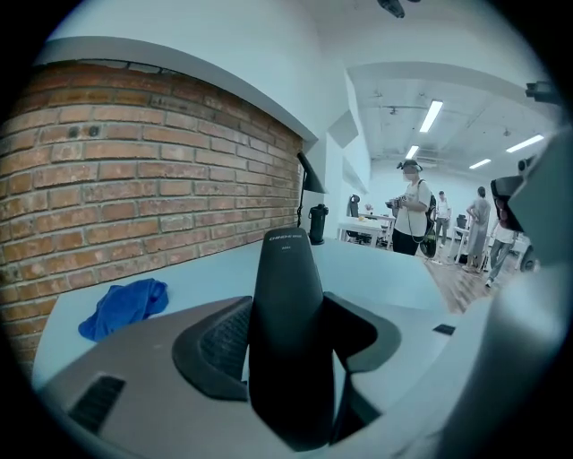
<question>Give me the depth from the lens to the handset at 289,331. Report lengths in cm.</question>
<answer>I'd estimate 8.4 cm.</answer>
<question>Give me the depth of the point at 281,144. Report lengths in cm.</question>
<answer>I'd estimate 73.3 cm.</answer>
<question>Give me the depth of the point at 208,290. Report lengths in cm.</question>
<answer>I'd estimate 31.2 cm.</answer>
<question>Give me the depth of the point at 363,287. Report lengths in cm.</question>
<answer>I'd estimate 35.1 cm.</answer>
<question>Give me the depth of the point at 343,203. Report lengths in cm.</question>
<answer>I'd estimate 232.4 cm.</answer>
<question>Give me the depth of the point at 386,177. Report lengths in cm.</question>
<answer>I'd estimate 429.0 cm.</answer>
